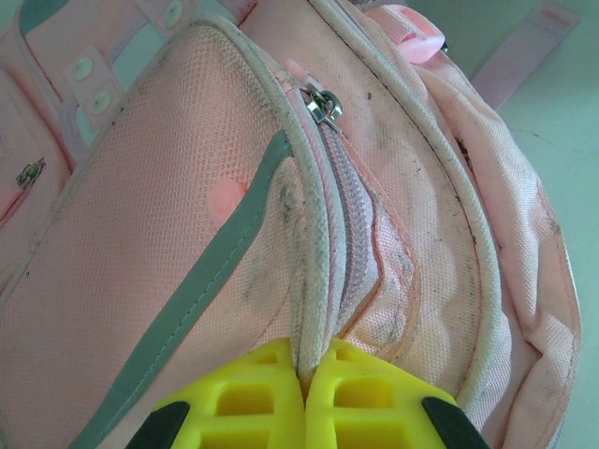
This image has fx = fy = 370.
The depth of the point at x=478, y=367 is 10.8 cm.
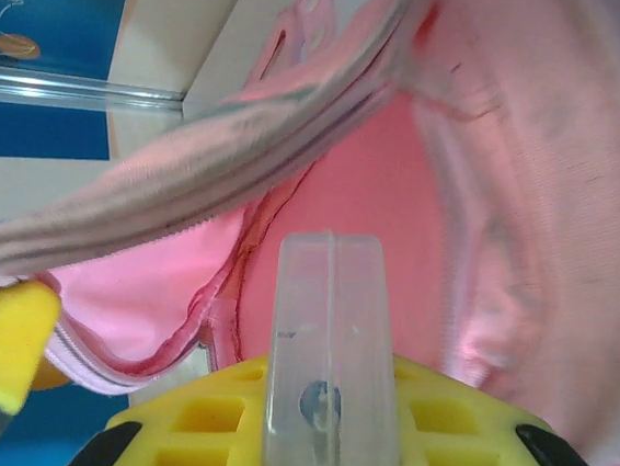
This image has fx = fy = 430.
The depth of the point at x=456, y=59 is 14.2 cm.
